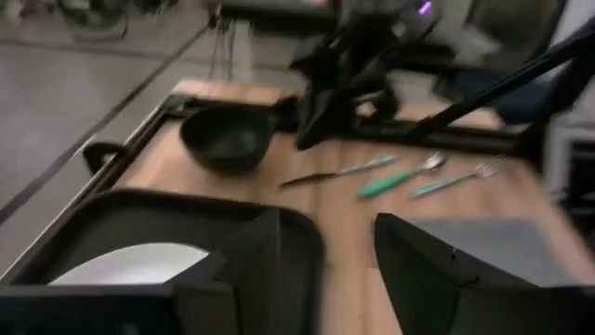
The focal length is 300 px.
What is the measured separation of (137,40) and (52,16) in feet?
2.54

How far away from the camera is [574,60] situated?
1.631 ft

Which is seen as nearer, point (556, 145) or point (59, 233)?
point (59, 233)

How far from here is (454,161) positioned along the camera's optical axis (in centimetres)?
66.7

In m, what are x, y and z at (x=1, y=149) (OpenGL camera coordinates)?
(-2.019, 0.142, -2.016)

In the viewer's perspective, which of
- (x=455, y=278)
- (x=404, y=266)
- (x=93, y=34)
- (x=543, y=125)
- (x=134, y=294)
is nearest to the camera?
(x=134, y=294)

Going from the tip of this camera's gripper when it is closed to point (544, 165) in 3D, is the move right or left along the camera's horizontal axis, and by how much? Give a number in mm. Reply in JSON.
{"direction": "right", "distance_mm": 498}

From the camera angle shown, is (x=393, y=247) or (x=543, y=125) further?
(x=543, y=125)

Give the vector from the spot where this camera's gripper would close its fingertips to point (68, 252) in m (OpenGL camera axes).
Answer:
(-0.358, -0.105, -0.338)

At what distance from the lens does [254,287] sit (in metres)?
0.07

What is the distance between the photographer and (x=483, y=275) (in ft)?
0.20

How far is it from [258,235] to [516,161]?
2.474 ft

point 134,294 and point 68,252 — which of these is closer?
point 134,294

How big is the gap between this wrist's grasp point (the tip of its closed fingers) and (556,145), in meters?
0.69

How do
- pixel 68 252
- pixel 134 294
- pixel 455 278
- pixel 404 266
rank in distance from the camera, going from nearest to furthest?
pixel 134 294 → pixel 455 278 → pixel 404 266 → pixel 68 252

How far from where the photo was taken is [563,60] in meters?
0.53

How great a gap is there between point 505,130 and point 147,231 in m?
0.76

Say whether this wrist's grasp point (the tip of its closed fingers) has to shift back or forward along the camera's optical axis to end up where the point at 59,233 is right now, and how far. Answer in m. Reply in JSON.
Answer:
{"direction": "forward", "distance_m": 0.338}

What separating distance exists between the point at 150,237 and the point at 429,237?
0.49 metres

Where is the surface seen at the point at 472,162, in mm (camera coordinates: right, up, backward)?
(386, 18, -669)

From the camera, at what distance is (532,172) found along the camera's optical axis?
646mm

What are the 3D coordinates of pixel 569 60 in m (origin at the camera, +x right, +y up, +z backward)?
(0.459, 0.186, -0.508)

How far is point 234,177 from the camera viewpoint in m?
0.58

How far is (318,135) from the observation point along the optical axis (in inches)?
18.03

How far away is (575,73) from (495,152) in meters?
0.22

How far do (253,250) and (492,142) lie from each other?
2.441ft

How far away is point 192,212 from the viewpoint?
52.0 cm
